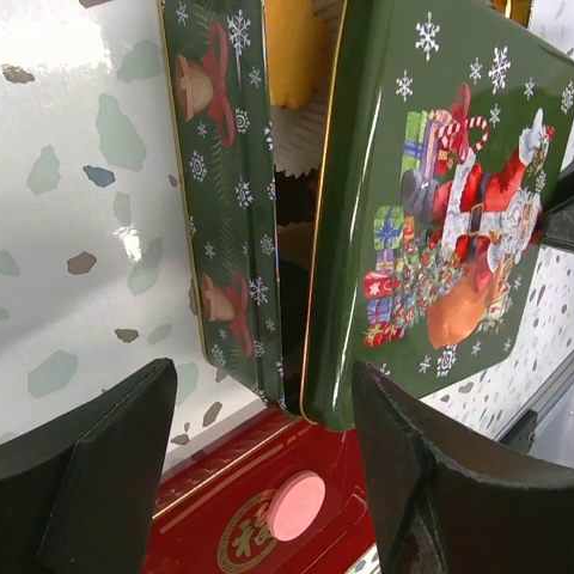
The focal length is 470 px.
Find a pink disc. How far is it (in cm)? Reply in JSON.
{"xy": [297, 502], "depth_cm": 28.5}
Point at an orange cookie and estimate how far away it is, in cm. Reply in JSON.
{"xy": [297, 35], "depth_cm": 17.6}
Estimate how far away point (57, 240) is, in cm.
15.9
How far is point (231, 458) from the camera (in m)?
0.243
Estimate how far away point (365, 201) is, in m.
0.159
